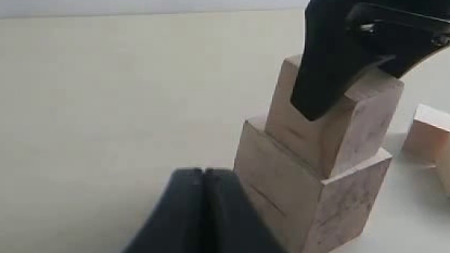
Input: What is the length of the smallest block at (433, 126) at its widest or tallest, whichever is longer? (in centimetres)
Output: Looks like 5.2cm.
